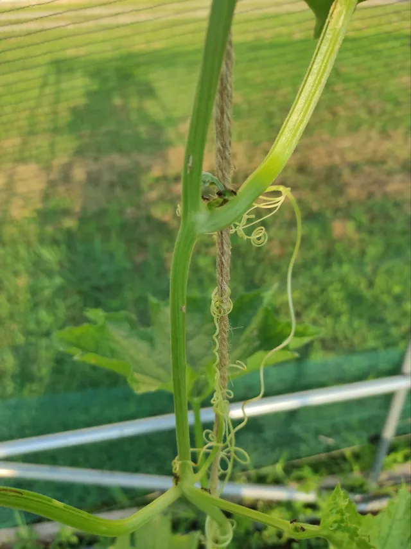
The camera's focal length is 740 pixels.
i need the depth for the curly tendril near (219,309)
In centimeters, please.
36.3 centimeters

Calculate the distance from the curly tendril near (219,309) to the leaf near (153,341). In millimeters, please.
128 millimeters

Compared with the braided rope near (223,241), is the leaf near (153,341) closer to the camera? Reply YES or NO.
NO

